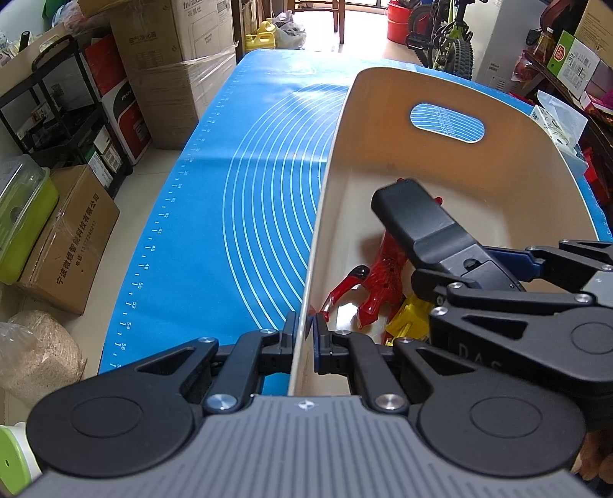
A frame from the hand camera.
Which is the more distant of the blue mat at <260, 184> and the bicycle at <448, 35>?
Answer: bicycle
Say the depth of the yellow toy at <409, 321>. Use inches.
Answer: 7
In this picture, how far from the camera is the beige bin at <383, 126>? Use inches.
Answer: 10
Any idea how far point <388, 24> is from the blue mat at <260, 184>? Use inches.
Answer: 83
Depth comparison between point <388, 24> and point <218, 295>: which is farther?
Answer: point <388, 24>
